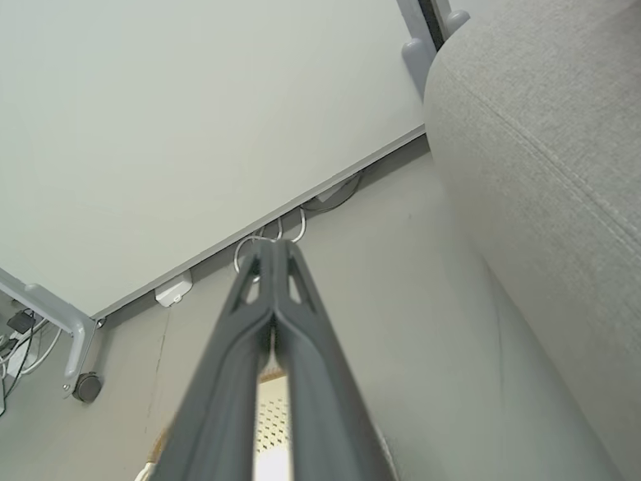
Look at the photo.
Tell me whether the spot at (43, 96) is closer to the camera than the spot at (165, 268). Answer yes or no.
yes

How far off is the spot at (43, 96) from the spot at (165, 268)? Use centimeters. Just the number.
43.4

For this image, determine the depth of the spot at (50, 145). Use centimeters. Just the number.
67.0

Taking depth into account, what's the distance between the spot at (136, 256) and the spot at (324, 4)? Use centimeters. Just the number.
63.5

please estimate depth for the spot at (418, 80)
Use centimeters. Just the number.
73.2

